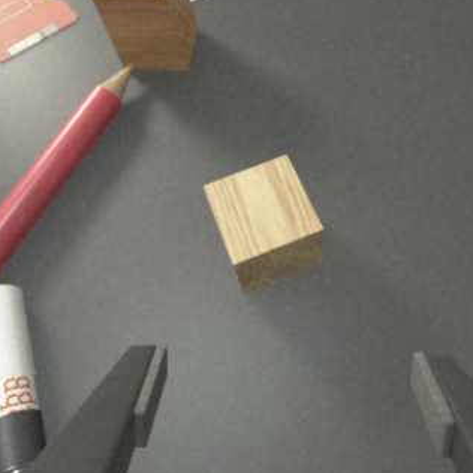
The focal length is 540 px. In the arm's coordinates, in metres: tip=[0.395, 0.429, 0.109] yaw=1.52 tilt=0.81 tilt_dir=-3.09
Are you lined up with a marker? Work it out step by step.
Marker: pixel (36, 189)
Spot straight below the gripper: (300, 411)
Gap right in the picture ~ -0.121 m
Gap up in the picture ~ 0.090 m
Picture right, in the arm's axes = (cos(yaw), sin(yaw)) = (cos(1.52), sin(1.52)) = (0.051, 0.999)
Picture up, in the arm's axes = (-sin(yaw), cos(yaw)) = (-0.999, 0.051)
Move = gap right * picture right + gap up * picture up = -0.121 * (0.051, 0.999) + 0.090 * (-0.999, 0.051) = (-0.096, -0.116) m
Goal = tip + move = (0.395, 0.429) + (-0.096, -0.116) = (0.299, 0.313) m
Distance to move = sqrt((-0.096)**2 + (-0.116)**2) = 0.151 m
Lined up (within 0.02 m)? 0.151 >= 0.02, so no
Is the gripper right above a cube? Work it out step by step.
Cube: pixel (267, 223)
Spot straight below the gripper: (300, 411)
Gap right in the picture ~ -0.011 m
Gap up in the picture ~ 0.062 m
Picture right, in the arm's axes = (cos(yaw), sin(yaw)) = (cos(1.52), sin(1.52)) = (0.051, 0.999)
Picture up, in the arm's axes = (-sin(yaw), cos(yaw)) = (-0.999, 0.051)
Move = gap right * picture right + gap up * picture up = -0.011 * (0.051, 0.999) + 0.062 * (-0.999, 0.051) = (-0.062, -0.008) m
Goal = tip + move = (0.395, 0.429) + (-0.062, -0.008) = (0.333, 0.421) m
Distance to move = sqrt((-0.062)**2 + (-0.008)**2) = 0.063 m
Lined up (within 0.02 m)? 0.063 >= 0.02, so no
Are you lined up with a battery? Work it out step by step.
Battery: pixel (5, 382)
Spot straight below the gripper: (300, 411)
Gap right in the picture ~ -0.109 m
Gap up in the picture ~ 0.004 m
Picture right, in the arm's axes = (cos(yaw), sin(yaw)) = (cos(1.52), sin(1.52)) = (0.051, 0.999)
Picture up, in the arm's axes = (-sin(yaw), cos(yaw)) = (-0.999, 0.051)
Move = gap right * picture right + gap up * picture up = -0.109 * (0.051, 0.999) + 0.004 * (-0.999, 0.051) = (-0.010, -0.109) m
Goal = tip + move = (0.395, 0.429) + (-0.010, -0.109) = (0.385, 0.320) m
Distance to move = sqrt((-0.010)**2 + (-0.109)**2) = 0.109 m
Lined up (within 0.02 m)? 0.109 >= 0.02, so no
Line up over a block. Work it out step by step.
Block: pixel (147, 9)
Spot straight below the gripper: (300, 411)
Gap right in the picture ~ -0.073 m
Gap up in the picture ~ 0.173 m
Picture right, in the arm's axes = (cos(yaw), sin(yaw)) = (cos(1.52), sin(1.52)) = (0.051, 0.999)
Picture up, in the arm's axes = (-sin(yaw), cos(yaw)) = (-0.999, 0.051)
Move = gap right * picture right + gap up * picture up = -0.073 * (0.051, 0.999) + 0.173 * (-0.999, 0.051) = (-0.177, -0.064) m
Goal = tip + move = (0.395, 0.429) + (-0.177, -0.064) = (0.218, 0.365) m
Distance to move = sqrt((-0.177)**2 + (-0.064)**2) = 0.188 m
Already lined up (within 0.02 m)? 0.188 >= 0.02, so no
